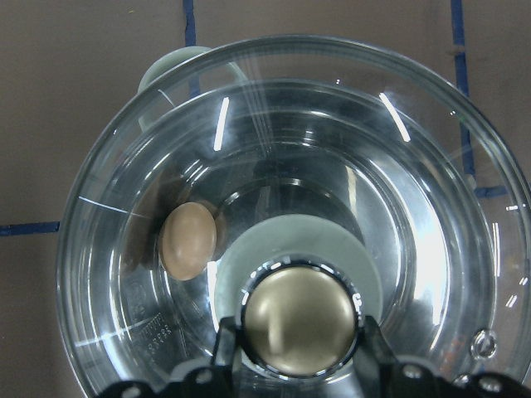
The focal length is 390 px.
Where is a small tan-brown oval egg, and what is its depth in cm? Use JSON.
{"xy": [187, 240], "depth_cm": 27.4}
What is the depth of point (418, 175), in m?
0.23
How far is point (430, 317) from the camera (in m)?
0.24
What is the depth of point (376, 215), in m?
0.28
